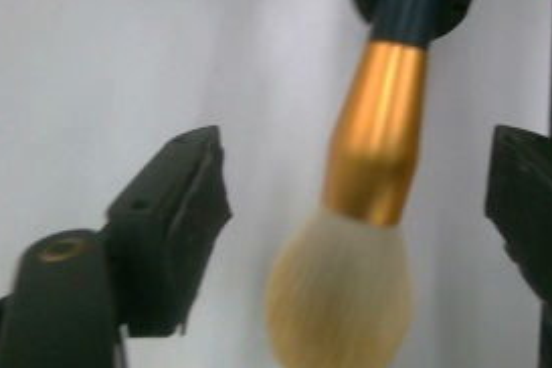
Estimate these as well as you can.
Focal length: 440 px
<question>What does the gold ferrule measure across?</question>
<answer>2 centimeters</answer>
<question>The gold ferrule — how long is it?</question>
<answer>5 centimeters</answer>
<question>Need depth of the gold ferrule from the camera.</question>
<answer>11 centimeters</answer>
